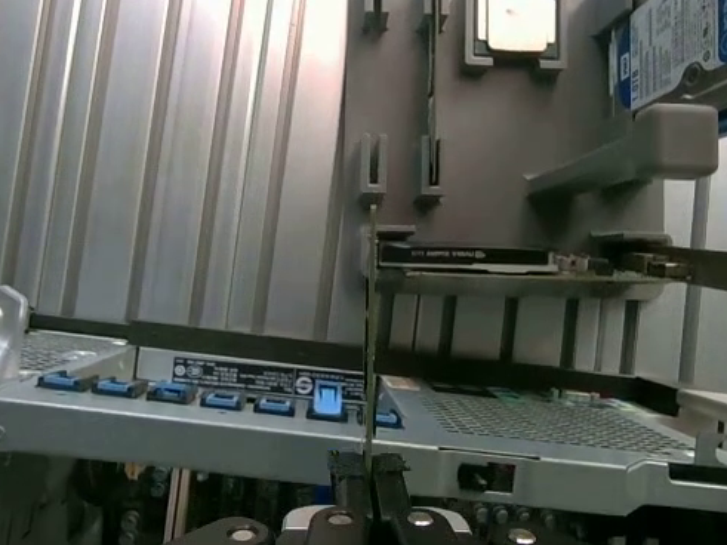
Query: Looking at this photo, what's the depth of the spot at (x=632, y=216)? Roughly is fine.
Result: 38 cm
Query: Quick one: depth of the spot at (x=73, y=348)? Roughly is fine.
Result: 30 cm
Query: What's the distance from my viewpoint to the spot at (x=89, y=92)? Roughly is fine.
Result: 36 cm
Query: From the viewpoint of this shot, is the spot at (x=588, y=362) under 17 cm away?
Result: No
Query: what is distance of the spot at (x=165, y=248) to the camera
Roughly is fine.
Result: 36 cm
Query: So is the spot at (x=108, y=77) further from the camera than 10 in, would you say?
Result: Yes
